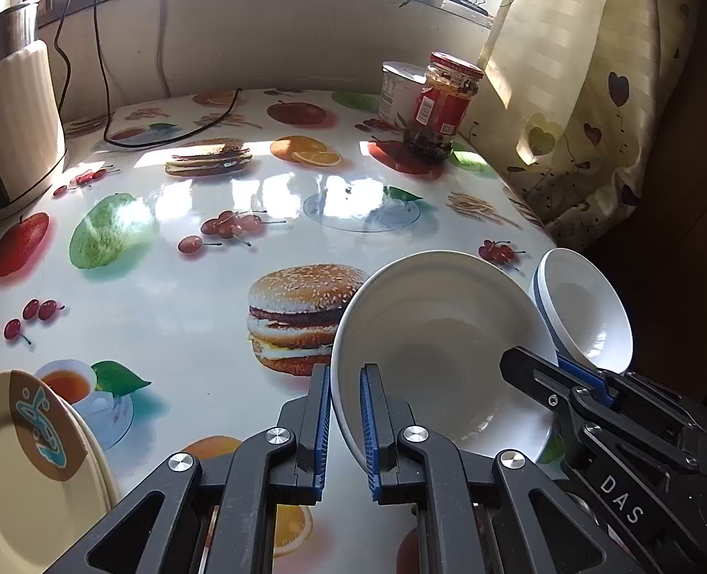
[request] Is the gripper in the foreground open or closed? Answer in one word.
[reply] Open
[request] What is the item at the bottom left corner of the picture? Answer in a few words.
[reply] A stack of cream plates
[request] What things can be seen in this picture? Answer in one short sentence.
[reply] There are white bowls, plates, a jar with a red lid, a white tub, a curtain, a cable and black gripper arms around a table with a food-print cover.
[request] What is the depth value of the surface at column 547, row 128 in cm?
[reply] 40 centimeters
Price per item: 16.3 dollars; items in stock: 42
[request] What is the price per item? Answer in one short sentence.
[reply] The price per item is 16.3 dollars.
